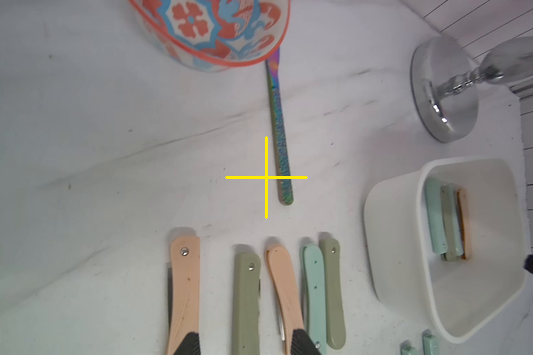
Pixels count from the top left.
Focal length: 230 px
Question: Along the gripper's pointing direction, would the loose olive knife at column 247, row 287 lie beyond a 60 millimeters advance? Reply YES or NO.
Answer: YES

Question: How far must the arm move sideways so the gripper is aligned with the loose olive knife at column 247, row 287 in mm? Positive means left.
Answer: -8

